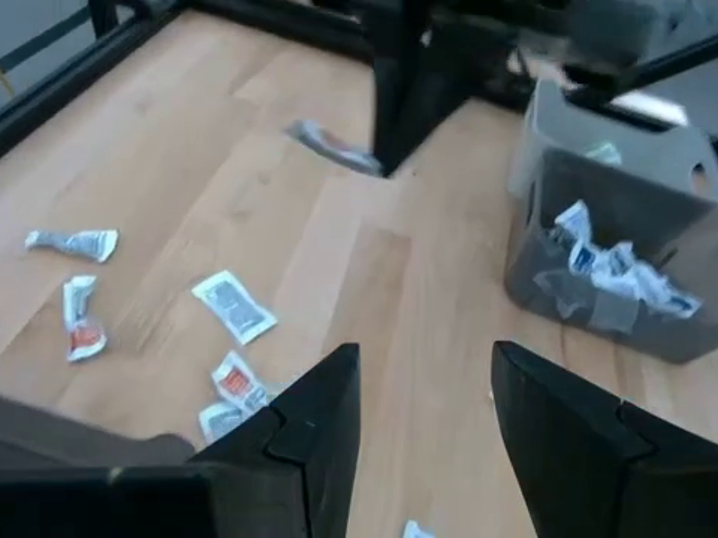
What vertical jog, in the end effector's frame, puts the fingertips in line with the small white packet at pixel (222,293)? down 8.0 cm
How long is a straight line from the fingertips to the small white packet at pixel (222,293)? 27.6 cm
